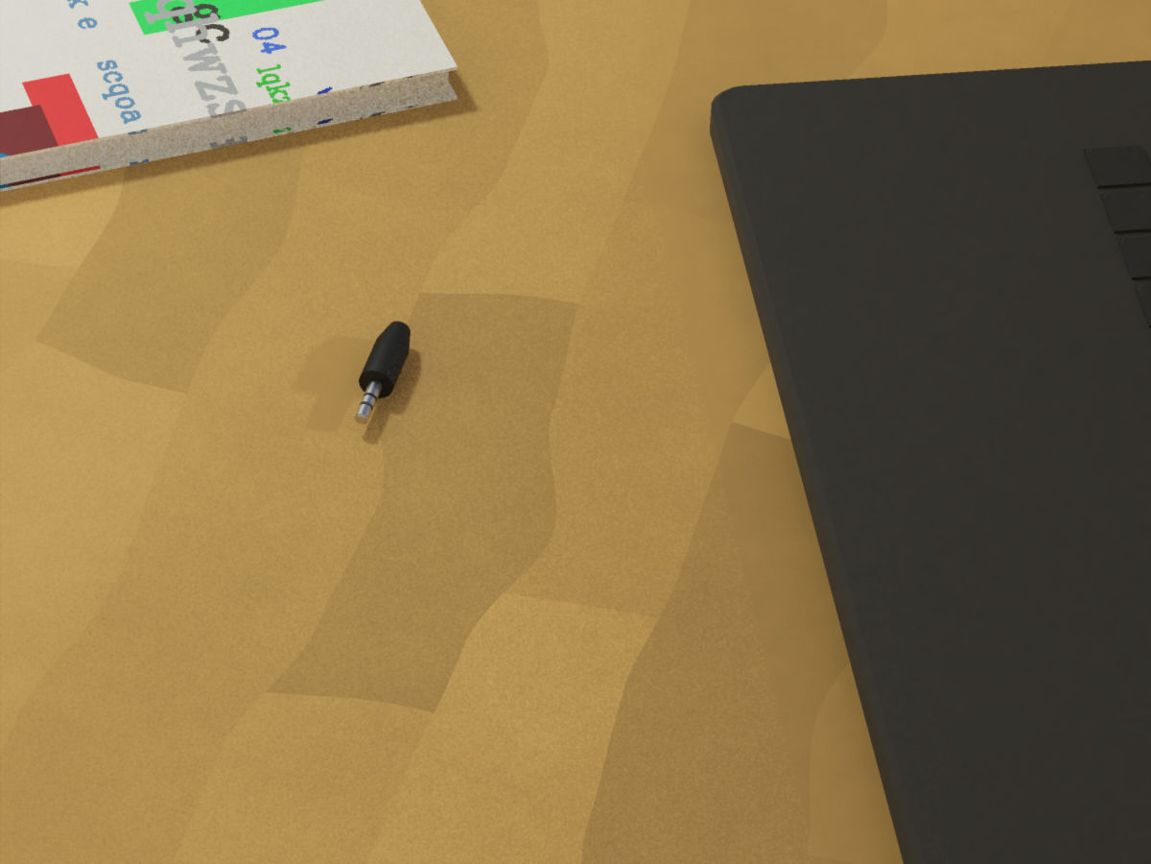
| sensor-to-pixel 9,697 distance | 95.2 centimeters |
| d(the plug located at 383,367, pixel 137,73) | 13.6 centimeters |
| the plug located at 383,367 depth (from camera) | 102.8 centimeters |
| pixel 846,404 camera range | 101.8 centimeters |
